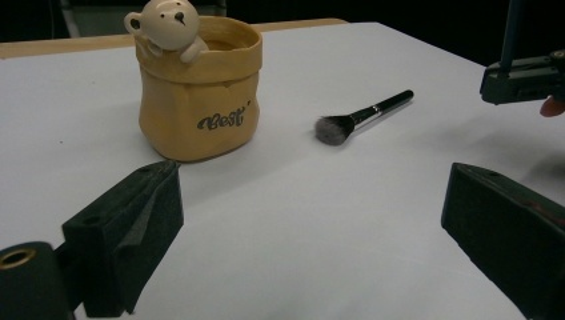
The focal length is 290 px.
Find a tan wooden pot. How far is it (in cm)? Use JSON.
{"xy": [199, 110], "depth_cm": 17.6}
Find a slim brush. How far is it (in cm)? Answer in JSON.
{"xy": [335, 127], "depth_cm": 23.4}
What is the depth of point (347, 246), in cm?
16.9
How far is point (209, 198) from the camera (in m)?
0.181
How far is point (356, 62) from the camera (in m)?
0.403
